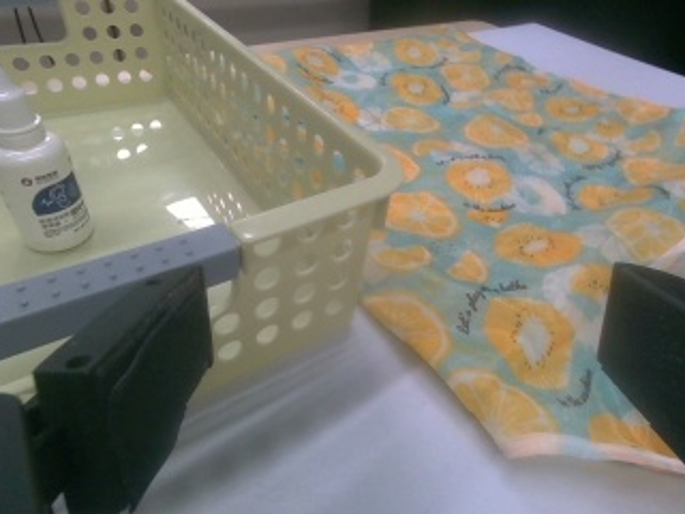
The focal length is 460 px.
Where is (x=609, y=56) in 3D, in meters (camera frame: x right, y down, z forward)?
(0.324, -0.243, 0.547)

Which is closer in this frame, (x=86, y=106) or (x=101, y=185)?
(x=101, y=185)

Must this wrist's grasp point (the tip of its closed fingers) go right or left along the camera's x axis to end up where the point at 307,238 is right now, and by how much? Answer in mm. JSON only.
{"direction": "left", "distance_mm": 26}

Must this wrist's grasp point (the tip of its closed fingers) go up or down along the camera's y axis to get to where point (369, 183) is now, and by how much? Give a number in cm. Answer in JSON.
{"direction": "up", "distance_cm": 3.0}

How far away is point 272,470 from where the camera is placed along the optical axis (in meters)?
0.16

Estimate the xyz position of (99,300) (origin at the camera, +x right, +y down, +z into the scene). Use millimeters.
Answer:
(-56, 10, 108)

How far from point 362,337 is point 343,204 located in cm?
8.2

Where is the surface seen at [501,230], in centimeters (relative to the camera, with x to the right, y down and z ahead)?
(9.2, -1.5, 26.3)

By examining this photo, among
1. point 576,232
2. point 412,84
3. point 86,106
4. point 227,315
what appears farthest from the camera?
point 412,84

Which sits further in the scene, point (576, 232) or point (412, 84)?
point (412, 84)

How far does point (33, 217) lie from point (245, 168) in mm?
107

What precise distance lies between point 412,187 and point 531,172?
0.09m

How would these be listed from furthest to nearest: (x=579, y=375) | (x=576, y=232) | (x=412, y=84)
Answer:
(x=412, y=84), (x=576, y=232), (x=579, y=375)

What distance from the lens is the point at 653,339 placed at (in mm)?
78

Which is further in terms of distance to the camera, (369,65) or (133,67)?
(369,65)

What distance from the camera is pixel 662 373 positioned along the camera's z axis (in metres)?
0.08

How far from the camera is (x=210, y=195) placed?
0.28 m

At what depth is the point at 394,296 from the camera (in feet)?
0.69

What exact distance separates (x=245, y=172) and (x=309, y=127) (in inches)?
3.37

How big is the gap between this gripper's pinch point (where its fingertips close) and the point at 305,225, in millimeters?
36

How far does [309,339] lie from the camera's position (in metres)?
0.19

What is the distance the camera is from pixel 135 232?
24.7 centimetres

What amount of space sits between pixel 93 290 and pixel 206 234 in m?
0.03

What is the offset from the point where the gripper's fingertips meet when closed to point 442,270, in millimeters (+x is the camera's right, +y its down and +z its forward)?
(34, 0, 111)

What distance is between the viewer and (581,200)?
0.30 metres

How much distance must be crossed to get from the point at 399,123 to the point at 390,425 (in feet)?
0.84

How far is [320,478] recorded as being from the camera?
0.16 metres
